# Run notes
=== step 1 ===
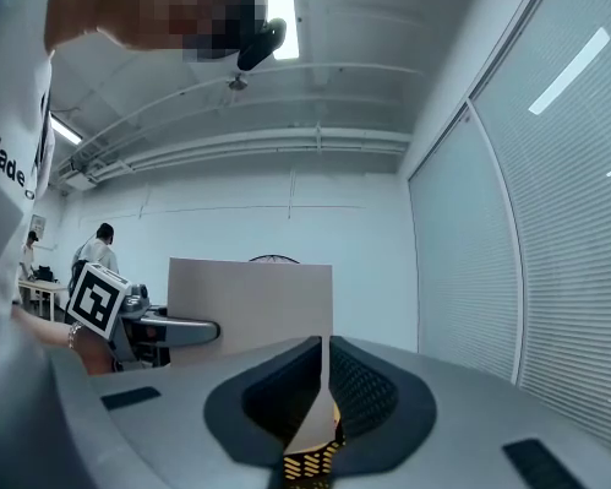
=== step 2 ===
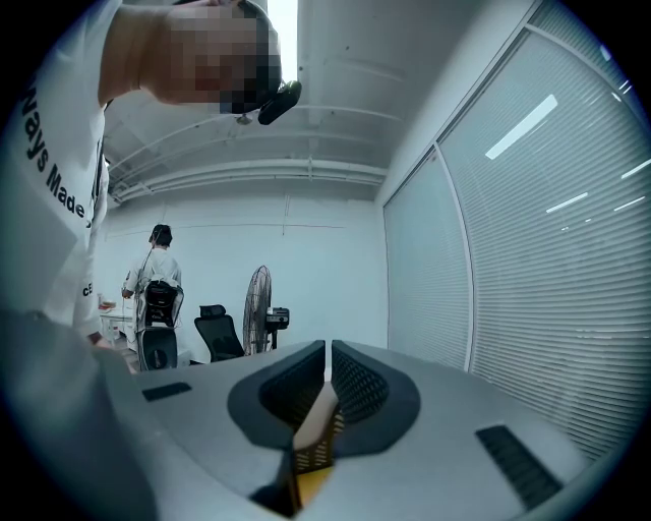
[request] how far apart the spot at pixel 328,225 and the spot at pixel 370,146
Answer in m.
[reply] Looks like 1.63 m.
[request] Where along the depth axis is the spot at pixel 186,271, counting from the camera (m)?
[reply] Approximately 1.95 m.
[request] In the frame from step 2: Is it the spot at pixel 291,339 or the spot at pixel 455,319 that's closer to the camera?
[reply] That's the spot at pixel 455,319.
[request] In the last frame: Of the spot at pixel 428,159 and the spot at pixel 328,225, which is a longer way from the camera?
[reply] The spot at pixel 328,225 is the farther one.
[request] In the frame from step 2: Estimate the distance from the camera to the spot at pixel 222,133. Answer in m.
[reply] It's about 1.83 m away.
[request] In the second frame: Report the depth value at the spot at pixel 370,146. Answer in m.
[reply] That's 2.23 m.
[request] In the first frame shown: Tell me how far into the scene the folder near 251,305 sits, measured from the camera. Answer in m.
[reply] About 0.22 m.
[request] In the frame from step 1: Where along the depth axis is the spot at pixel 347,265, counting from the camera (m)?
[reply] It's 2.02 m away.
